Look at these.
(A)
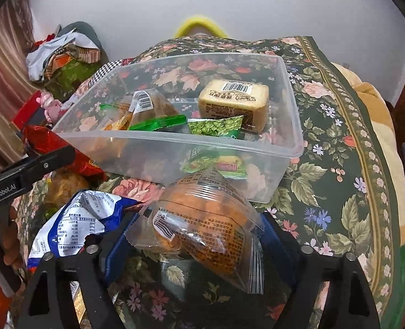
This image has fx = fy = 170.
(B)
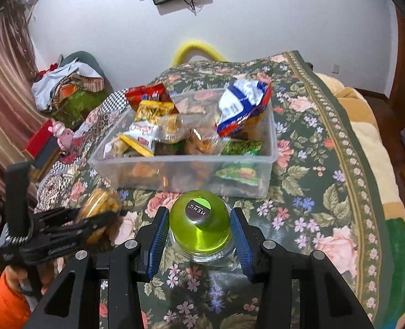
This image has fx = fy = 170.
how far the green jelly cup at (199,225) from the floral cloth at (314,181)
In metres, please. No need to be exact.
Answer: 0.16 m
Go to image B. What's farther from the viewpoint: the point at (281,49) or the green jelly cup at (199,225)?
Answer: the point at (281,49)
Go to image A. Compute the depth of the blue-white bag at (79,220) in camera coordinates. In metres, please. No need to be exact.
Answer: 0.09 m
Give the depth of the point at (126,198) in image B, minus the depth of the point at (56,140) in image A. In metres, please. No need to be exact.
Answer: 0.12 m
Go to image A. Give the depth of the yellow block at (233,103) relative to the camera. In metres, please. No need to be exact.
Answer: 0.16 m
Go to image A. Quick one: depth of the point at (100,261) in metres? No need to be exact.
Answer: 0.06 m
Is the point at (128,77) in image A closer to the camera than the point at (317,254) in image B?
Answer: nope
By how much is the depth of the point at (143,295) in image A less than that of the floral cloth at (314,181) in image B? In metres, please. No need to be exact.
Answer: 0.08 m
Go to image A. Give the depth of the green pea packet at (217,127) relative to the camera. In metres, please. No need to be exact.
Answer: 0.16 m
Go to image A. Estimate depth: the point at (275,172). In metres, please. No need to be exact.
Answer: 0.09 m
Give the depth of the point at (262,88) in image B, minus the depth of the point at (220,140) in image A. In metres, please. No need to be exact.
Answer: 0.09 m
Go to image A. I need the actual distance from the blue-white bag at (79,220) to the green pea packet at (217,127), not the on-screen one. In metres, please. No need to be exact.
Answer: 0.14 m
